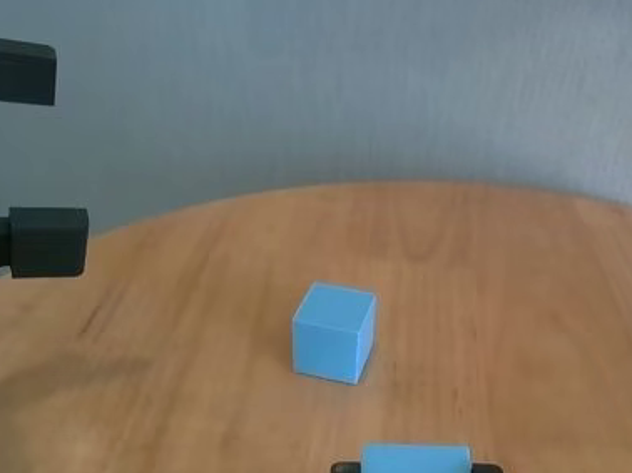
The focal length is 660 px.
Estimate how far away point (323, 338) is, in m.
0.28
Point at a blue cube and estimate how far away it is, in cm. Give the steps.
Pixel: (333, 323)
Edge pixels: (324, 376), (342, 288)
Span in the image = sqrt((342 - 324)^2 + (376 - 288)^2) = 90 px
Actual span ≈ 4.1 cm
Depth = focal length * actual span / span in the image = 660 * 4.1 / 90 = 30.1 cm
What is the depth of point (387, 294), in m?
0.35
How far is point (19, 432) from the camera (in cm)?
26.2
